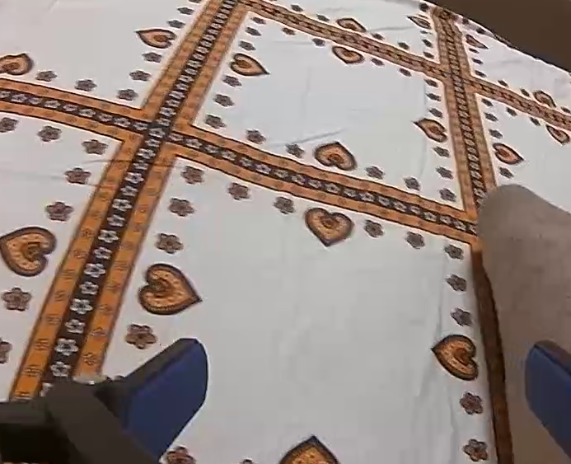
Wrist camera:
Where in the image do you see the heart-patterned bedspread, and how far from the camera (in metres)?
=> (x=72, y=107), 0.317 m
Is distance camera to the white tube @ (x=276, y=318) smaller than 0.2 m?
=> Not in frame.
Between the surface at (x=52, y=367) and the surface at (x=479, y=409), which is further from where the shot was taken?
=> The surface at (x=479, y=409).
